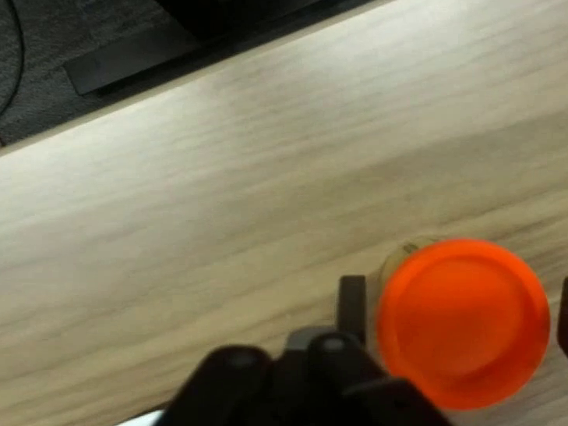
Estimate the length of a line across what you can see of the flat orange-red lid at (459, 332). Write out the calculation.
True size ≈ 5.1 cm
Edge pixels: (457, 411), (462, 239)
Size in pixels = √((462 - 457)² + (411 - 239)²) = 172 px
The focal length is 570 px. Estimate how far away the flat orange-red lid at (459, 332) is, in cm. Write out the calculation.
Depth = focal length × true size / size in pixels = 570 × 5.1 / 172 = 16.9 cm
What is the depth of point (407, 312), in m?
0.167
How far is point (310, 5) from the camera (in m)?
1.158
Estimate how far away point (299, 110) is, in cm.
20.7
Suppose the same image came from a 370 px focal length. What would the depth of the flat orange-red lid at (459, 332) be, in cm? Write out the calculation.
Depth = focal length × true size / size in pixels = 370 × 5.1 / 172 = 11.0 cm
